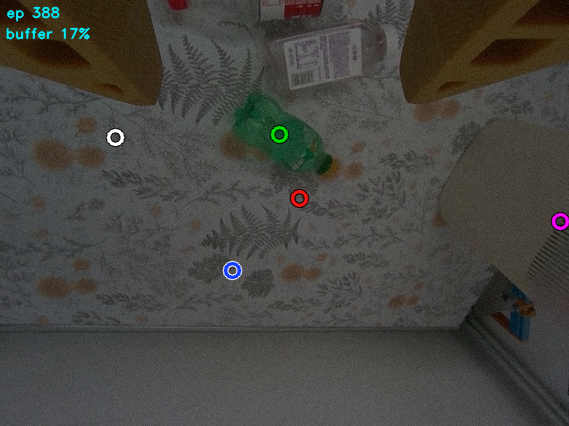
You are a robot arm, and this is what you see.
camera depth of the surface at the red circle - 53 centimeters
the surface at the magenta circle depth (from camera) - 42 centimeters
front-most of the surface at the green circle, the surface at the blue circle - the surface at the green circle
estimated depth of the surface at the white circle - 42 centimeters
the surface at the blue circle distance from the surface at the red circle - 16 centimeters
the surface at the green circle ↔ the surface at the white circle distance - 20 centimeters
